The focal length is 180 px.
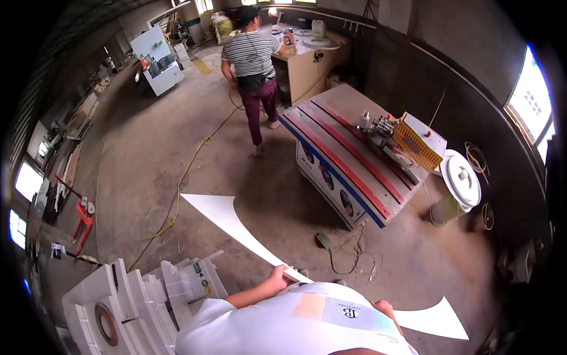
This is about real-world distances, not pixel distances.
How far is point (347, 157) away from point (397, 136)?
325mm

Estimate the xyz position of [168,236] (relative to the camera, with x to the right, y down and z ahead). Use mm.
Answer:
(-1242, 611, 1596)

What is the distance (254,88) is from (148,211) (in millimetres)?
1886

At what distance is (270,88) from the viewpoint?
4.797 ft

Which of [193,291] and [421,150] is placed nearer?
[421,150]

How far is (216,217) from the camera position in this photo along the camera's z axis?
906 mm

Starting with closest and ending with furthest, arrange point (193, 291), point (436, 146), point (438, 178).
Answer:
point (436, 146), point (193, 291), point (438, 178)

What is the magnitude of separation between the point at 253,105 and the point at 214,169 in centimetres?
86.0

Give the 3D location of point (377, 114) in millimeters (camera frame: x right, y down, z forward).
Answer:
(714, -501, 1184)

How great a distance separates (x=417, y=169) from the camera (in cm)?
90.4

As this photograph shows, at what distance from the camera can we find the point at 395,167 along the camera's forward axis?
924mm

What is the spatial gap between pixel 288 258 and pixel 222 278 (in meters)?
0.60

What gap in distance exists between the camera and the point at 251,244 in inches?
31.15

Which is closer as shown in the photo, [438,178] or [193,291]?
[193,291]

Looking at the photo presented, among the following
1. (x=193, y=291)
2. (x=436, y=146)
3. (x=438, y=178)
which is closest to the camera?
(x=436, y=146)

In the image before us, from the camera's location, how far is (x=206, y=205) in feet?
3.28

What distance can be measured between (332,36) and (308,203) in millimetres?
2215

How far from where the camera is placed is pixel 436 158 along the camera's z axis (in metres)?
0.66

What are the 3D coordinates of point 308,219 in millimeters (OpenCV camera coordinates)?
(235, 377, 1708)

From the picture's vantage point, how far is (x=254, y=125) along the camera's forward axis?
177.6 cm

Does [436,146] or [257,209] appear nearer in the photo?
[436,146]

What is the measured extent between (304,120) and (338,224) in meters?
1.03

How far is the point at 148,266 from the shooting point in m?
1.43
